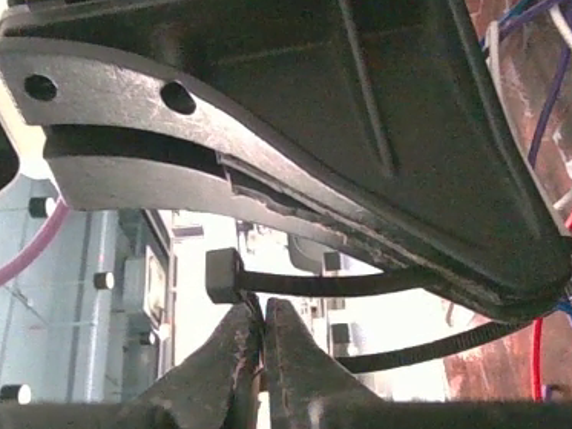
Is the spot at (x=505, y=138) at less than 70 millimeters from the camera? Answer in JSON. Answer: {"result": false}
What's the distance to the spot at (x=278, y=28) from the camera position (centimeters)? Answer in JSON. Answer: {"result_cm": 12.7}
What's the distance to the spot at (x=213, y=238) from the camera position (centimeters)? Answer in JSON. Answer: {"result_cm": 324.5}
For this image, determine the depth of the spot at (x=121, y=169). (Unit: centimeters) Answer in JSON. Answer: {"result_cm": 15.1}
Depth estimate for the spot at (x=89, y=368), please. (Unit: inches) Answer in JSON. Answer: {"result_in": 157.2}
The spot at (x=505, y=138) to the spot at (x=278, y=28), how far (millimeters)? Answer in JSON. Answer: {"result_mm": 51}
